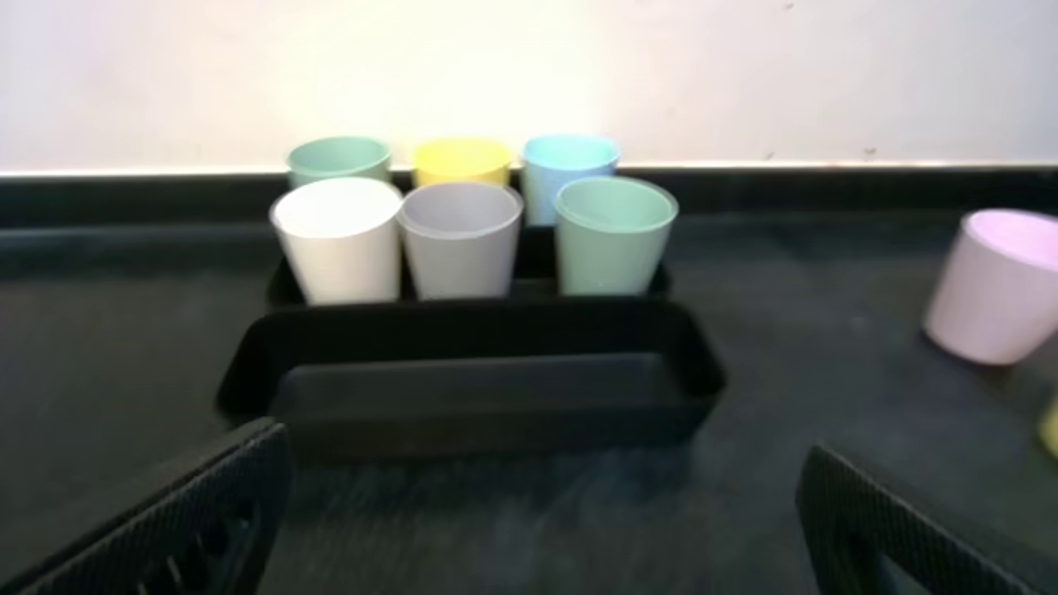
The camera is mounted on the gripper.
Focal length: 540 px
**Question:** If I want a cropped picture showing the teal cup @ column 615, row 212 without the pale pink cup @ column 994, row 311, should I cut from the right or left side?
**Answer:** right

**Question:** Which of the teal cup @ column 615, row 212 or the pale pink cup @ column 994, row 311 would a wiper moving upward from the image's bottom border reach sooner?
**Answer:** the pale pink cup

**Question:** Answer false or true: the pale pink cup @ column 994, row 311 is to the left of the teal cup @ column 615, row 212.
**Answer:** false

